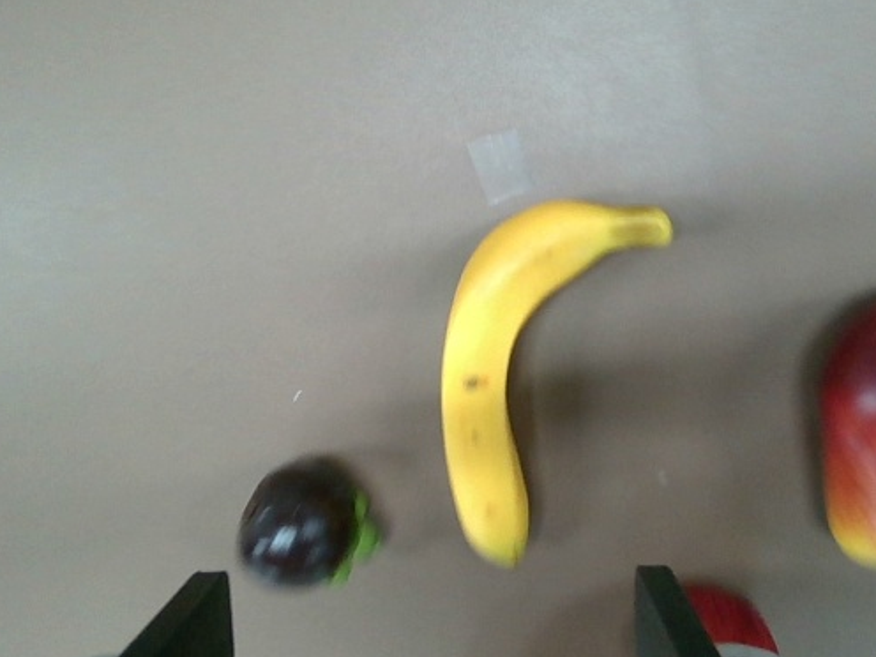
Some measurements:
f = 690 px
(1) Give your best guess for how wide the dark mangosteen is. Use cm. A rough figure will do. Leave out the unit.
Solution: 7
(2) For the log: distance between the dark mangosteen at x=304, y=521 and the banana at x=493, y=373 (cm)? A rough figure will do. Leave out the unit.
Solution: 12
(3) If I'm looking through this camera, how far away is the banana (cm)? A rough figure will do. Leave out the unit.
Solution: 31
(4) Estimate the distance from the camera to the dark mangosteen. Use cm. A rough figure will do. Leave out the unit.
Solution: 33
